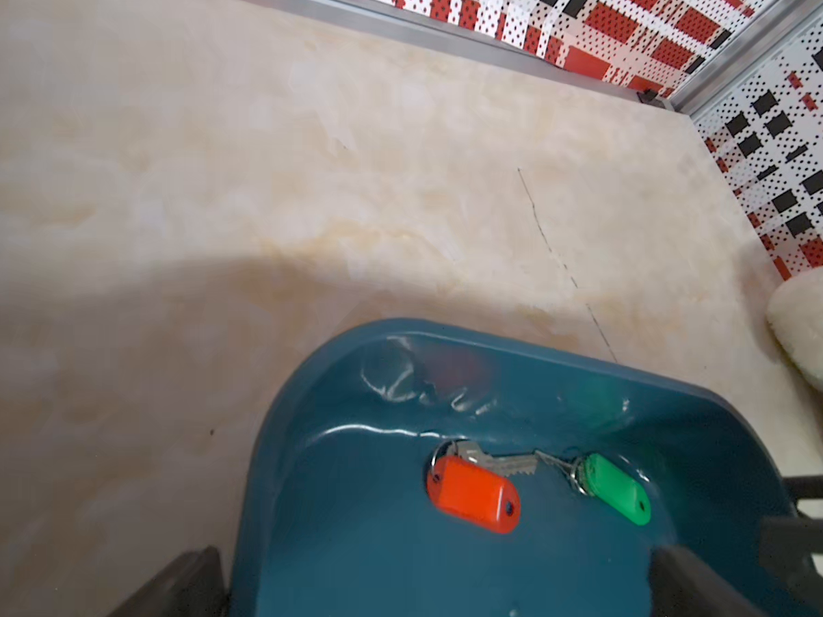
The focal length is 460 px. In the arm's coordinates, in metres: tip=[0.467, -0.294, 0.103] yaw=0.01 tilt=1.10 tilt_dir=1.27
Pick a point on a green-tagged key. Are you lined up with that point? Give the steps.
Green-tagged key: at (600, 477)
Spot straight below the gripper: (306, 591)
Offset right in the picture ≈ 0.147 m
Offset up in the picture ≈ 0.051 m
Picture right, in the arm's axes = (cos(yaw), sin(yaw)) = (cos(0.01), sin(0.01)) = (1.000, 0.010)
Picture up, in the arm's axes = (-sin(yaw), cos(yaw)) = (-0.010, 1.000)
Move = offset right · picture right + offset up · picture up = 0.147 · (1.000, 0.010) + 0.051 · (-0.010, 1.000) = (0.146, 0.052) m
Goal = tip + move = (0.467, -0.294) + (0.146, 0.052) = (0.613, -0.242) m
Distance to move = √(0.146² + 0.052²) = 0.155 m
Lined up (within 0.02 m)? 0.155 ≥ 0.02, so no
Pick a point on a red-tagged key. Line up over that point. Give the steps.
Red-tagged key: at (473, 494)
Spot straight below the gripper: (306, 591)
Offset right in the picture ≈ 0.067 m
Offset up in the picture ≈ 0.035 m
Picture right, in the arm's axes = (cos(yaw), sin(yaw)) = (cos(0.01), sin(0.01)) = (1.000, 0.010)
Picture up, in the arm's axes = (-sin(yaw), cos(yaw)) = (-0.010, 1.000)
Move = offset right · picture right + offset up · picture up = 0.067 · (1.000, 0.010) + 0.035 · (-0.010, 1.000) = (0.067, 0.036) m
Goal = tip + move = (0.467, -0.294) + (0.067, 0.036) = (0.534, -0.258) m
Distance to move = √(0.067² + 0.036²) = 0.076 m
Lined up before moving (within 0.02 m)? 0.076 ≥ 0.02, so no
